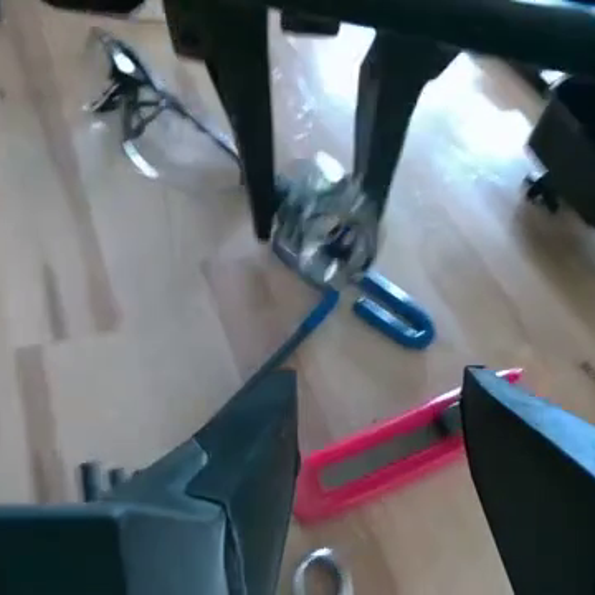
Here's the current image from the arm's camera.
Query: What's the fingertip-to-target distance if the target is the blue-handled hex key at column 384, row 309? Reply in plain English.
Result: About 18.6 centimeters from the blue-handled hex key at column 384, row 309.
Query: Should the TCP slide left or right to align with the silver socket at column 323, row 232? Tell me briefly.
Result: From what I can see, left.
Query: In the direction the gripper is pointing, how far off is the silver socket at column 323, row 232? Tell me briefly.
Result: Approx. 3.0 centimeters.
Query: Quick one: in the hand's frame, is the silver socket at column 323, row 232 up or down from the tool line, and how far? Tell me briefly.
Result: Jog 2.6 centimeters up.
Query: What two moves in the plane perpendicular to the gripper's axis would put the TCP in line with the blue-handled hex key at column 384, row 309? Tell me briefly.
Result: Shift 1.7 centimeters right and 5.2 centimeters down.
